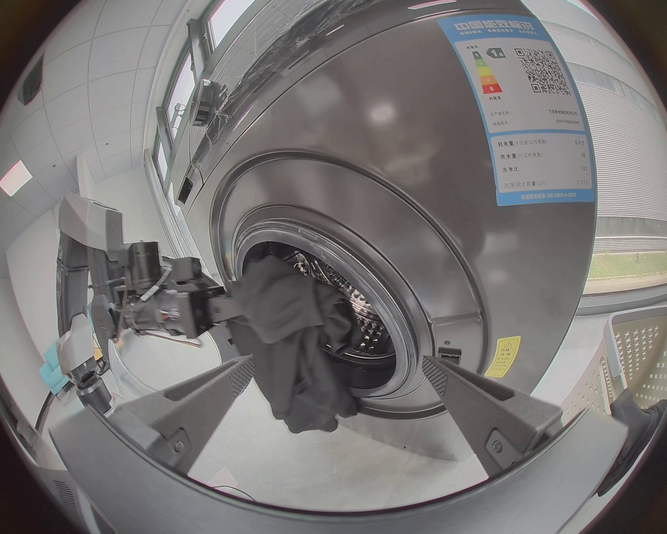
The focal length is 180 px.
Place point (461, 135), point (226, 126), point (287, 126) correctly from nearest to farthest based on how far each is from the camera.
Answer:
point (461, 135) → point (287, 126) → point (226, 126)

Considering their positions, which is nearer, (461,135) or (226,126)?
(461,135)

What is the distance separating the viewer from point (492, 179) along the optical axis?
0.068 metres

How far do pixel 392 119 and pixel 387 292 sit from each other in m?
0.124

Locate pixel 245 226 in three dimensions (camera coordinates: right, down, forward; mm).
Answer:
(-118, -53, 223)

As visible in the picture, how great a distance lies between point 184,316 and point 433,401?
0.313 m

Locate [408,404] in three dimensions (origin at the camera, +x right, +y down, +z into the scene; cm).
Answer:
(11.0, 20.2, 21.4)

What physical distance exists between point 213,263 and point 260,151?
297 mm

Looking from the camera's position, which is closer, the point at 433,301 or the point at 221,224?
the point at 433,301

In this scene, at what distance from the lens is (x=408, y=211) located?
0.105 m

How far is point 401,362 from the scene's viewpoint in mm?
178

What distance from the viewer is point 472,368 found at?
0.128 meters

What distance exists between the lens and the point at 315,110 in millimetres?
97

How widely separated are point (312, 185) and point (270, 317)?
4.79 inches

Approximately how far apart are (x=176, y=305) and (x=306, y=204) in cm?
17.4

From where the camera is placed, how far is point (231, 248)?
10.85 inches

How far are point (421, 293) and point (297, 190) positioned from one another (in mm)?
135

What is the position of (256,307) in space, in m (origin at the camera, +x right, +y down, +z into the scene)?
(-0.076, 0.040, 0.165)

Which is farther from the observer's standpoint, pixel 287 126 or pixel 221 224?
pixel 221 224

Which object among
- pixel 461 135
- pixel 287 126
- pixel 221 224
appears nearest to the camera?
pixel 461 135

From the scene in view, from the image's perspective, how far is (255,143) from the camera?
0.136 meters

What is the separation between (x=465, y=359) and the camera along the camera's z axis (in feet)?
0.428

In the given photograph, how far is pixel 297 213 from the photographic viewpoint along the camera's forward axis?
0.539ft
